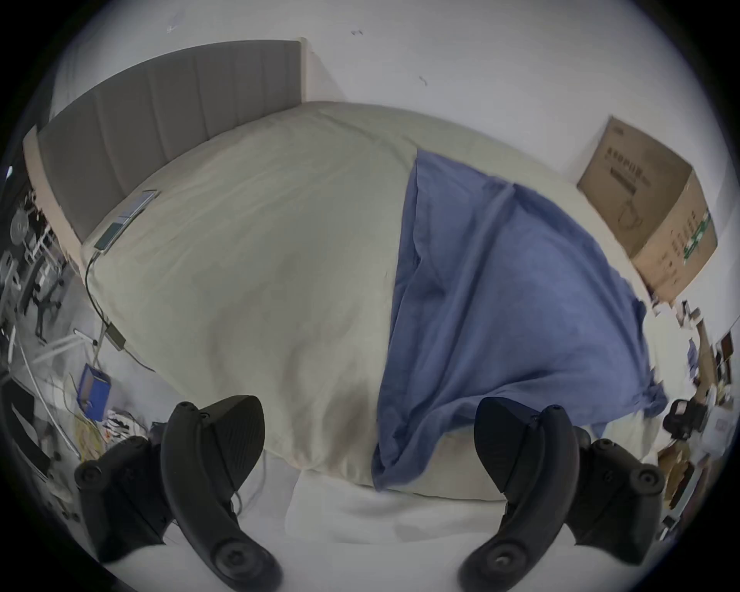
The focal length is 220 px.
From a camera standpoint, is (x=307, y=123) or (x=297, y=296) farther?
(x=307, y=123)

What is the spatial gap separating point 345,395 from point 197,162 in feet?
1.874

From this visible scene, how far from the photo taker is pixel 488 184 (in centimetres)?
35.2

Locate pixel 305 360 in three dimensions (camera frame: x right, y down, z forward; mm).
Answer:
(-45, 45, 146)

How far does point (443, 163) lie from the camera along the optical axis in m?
0.368

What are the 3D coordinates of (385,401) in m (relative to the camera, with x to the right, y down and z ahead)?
(0.011, 0.070, 0.137)

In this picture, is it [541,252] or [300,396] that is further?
[541,252]

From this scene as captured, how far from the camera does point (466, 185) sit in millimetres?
324

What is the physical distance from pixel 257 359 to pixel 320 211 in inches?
6.94

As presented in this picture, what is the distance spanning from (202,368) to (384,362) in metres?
0.141

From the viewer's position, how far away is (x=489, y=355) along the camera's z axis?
0.161m

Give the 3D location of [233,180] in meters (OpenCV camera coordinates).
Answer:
(-0.221, -0.189, 0.278)

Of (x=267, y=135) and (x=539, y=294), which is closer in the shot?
(x=539, y=294)

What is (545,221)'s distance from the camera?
28.2cm

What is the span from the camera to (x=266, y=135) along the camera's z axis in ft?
1.370

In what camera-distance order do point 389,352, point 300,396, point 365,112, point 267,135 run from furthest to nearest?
point 365,112, point 267,135, point 389,352, point 300,396

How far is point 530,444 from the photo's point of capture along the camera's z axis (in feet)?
0.155

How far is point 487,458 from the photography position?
0.224 ft

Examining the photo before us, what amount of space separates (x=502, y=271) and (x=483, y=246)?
0.125 ft

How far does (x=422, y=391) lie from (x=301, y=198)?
0.829 feet

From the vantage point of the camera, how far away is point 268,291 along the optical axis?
0.173 m

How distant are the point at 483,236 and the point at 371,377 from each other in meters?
0.216

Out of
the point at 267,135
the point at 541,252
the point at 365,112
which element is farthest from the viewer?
the point at 365,112
